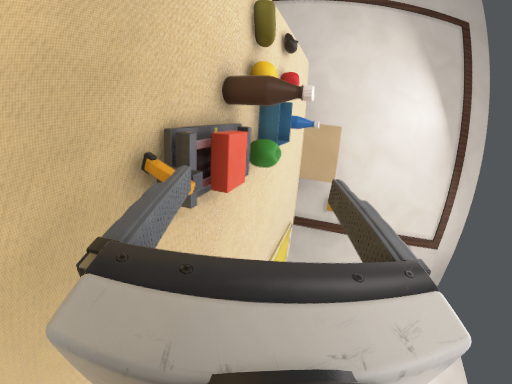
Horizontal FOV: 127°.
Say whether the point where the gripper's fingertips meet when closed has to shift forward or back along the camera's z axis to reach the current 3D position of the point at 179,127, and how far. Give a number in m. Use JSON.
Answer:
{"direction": "forward", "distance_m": 0.076}

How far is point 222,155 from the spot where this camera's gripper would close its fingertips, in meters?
0.145

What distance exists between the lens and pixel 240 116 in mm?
485

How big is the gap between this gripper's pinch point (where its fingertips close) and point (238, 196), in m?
0.349

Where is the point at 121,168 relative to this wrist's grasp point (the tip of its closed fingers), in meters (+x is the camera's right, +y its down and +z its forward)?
(-0.150, -0.019, 0.012)

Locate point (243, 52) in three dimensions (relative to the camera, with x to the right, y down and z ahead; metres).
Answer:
(-0.027, -0.298, 0.433)

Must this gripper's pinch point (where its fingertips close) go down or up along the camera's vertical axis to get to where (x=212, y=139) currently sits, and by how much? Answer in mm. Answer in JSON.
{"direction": "up", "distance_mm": 71}

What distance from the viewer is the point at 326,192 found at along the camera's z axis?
2.427m

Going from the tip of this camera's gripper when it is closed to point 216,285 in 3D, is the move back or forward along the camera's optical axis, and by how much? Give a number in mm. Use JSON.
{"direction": "back", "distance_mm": 143}

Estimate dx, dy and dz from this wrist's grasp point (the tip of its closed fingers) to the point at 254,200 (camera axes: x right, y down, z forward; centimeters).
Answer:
(-0.9, 3.2, 46.8)

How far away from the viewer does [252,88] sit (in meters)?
0.366

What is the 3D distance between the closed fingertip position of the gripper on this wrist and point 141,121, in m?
0.156

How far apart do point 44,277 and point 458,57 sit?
304.4cm

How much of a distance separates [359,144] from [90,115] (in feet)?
7.758

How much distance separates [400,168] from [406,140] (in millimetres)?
298

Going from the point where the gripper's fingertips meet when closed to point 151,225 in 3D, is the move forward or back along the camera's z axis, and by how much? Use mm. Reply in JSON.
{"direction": "back", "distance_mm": 88}

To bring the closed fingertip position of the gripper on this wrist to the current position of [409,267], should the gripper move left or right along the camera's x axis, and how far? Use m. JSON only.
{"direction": "right", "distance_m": 0.057}

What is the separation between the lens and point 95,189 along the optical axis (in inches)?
7.52

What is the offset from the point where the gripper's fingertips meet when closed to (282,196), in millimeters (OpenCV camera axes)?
(117, 27, 850)

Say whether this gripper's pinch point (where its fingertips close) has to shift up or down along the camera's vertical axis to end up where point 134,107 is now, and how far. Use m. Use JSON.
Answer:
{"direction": "up", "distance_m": 0.086}
